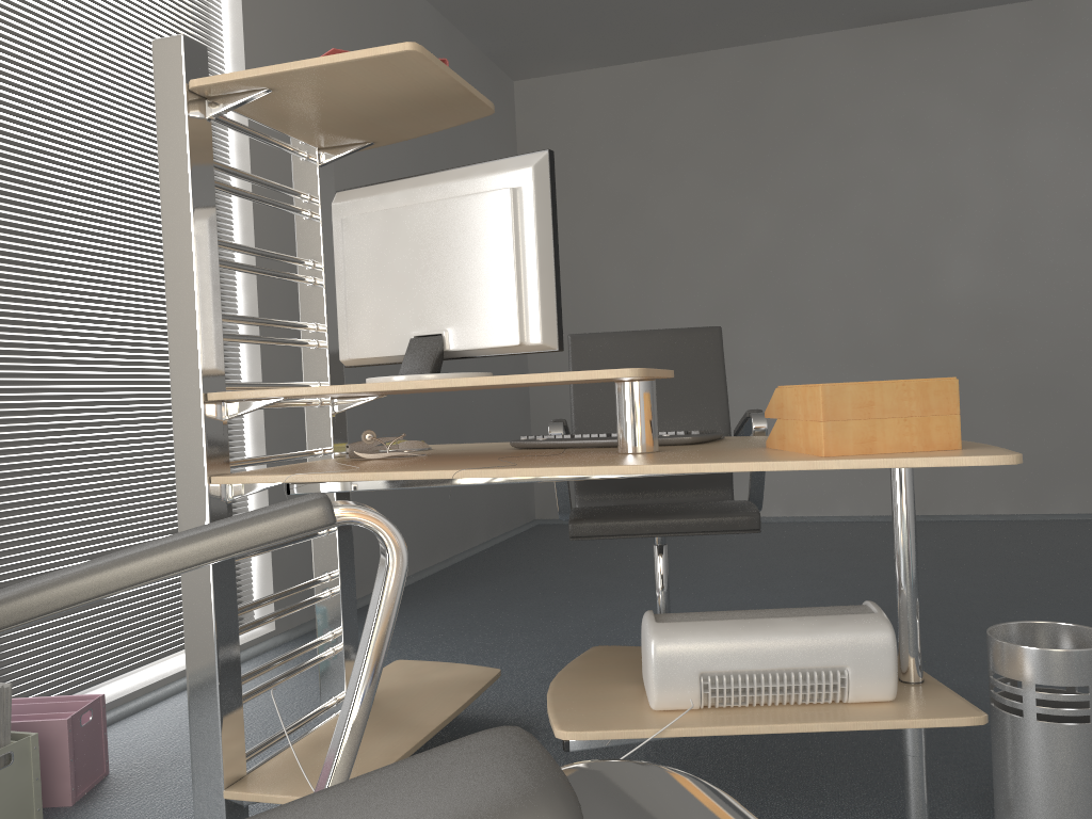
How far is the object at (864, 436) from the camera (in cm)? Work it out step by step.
Opposite edges: (767, 438), (960, 434)
Real size: about 33.8 cm
Apparent size = sqrt((960 - 767)^2 + (438 - 434)^2) = 193 px
Focal length: about 950 px
Distance from the camera = focal length * real size / apparent size = 950 * 33.8 / 193 = 166.4 cm
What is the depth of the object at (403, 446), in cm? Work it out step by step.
Opposite edges: (379, 446), (429, 446)
Real size: about 12.8 cm
Apparent size = 429 - 379 = 50 px
Distance from the camera = focal length * real size / apparent size = 950 * 12.8 / 50 = 243.2 cm
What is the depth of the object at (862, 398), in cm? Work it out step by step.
Opposite edges: (768, 405), (959, 396)
Real size: about 33.6 cm
Apparent size = sqrt((959 - 768)^2 + (405 - 396)^2) = 191 px
Distance from the camera = focal length * real size / apparent size = 950 * 33.6 / 191 = 167.1 cm
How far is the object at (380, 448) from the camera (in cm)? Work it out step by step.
Opposite edges: (346, 448), (404, 439)
Real size: about 13.6 cm
Apparent size = sqrt((404 - 346)^2 + (448 - 439)^2) = 59 px
Distance from the camera = focal length * real size / apparent size = 950 * 13.6 / 59 = 219.0 cm
